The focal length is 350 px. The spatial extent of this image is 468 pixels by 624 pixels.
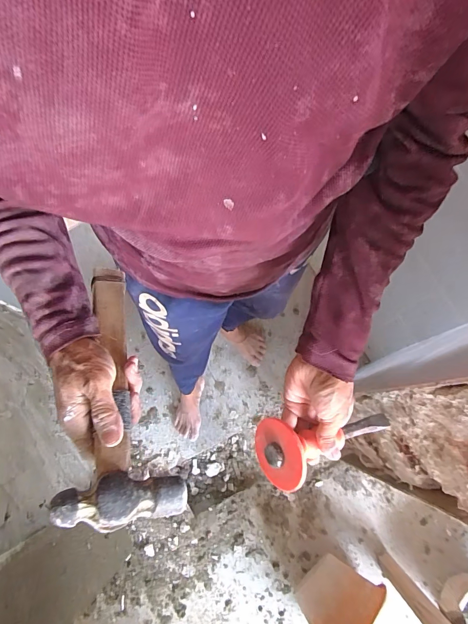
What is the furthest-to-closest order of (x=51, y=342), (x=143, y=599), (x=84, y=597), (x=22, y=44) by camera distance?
1. (x=143, y=599)
2. (x=84, y=597)
3. (x=51, y=342)
4. (x=22, y=44)

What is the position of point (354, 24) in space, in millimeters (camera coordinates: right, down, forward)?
(52, -124, 172)

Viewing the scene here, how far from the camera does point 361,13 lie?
0.169 m

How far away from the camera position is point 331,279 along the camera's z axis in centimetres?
35.3

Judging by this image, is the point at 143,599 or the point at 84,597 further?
the point at 143,599

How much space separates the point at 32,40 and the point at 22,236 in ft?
0.698

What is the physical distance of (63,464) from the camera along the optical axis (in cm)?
97.7

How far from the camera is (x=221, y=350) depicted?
49.91 inches

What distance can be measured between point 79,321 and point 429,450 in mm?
423

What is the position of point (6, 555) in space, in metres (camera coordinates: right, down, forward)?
(-0.430, 0.461, 0.597)

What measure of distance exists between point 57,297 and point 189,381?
77.9cm

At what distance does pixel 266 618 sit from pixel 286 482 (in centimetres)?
101.2

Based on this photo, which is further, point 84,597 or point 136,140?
point 84,597

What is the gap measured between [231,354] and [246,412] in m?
0.214

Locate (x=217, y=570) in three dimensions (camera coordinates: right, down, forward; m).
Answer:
(-0.054, 0.832, 1.032)

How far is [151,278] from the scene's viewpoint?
0.479 meters

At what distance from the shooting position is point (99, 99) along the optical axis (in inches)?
7.40

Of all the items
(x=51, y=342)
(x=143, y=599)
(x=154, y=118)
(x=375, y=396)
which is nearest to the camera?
(x=154, y=118)

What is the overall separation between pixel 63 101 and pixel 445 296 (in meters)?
0.795

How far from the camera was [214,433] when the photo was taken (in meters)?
1.182

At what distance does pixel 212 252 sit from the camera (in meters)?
0.327

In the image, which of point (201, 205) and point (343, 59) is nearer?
point (343, 59)

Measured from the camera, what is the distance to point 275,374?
4.117 ft
